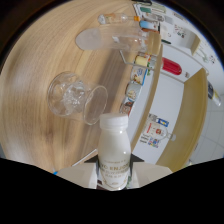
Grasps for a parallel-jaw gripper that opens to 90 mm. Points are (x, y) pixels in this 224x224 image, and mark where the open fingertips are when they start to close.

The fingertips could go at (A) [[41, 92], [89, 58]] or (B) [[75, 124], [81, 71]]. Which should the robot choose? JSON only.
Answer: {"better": "B", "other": "misses"}

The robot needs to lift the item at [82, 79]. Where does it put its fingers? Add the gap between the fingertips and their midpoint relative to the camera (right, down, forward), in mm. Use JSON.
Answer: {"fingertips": [[70, 125], [90, 74]], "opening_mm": 89, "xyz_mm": [-51, -21, 130]}

